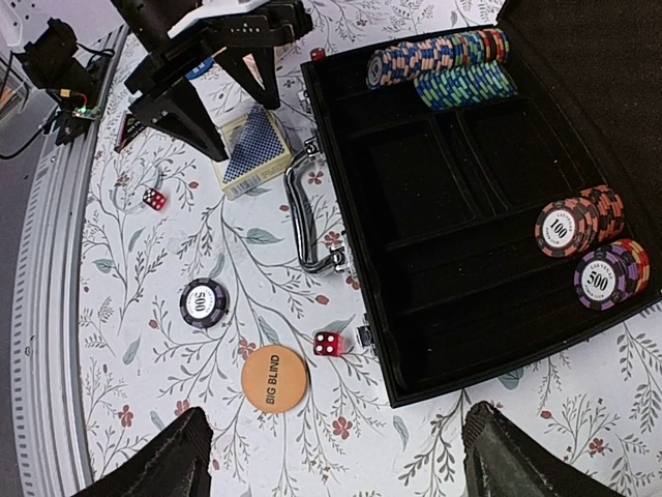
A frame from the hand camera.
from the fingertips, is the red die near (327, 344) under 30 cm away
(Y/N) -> Y
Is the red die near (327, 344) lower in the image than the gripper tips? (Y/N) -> N
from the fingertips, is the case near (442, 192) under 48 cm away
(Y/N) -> Y
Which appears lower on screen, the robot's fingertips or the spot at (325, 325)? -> the robot's fingertips
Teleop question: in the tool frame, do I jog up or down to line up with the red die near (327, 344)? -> down
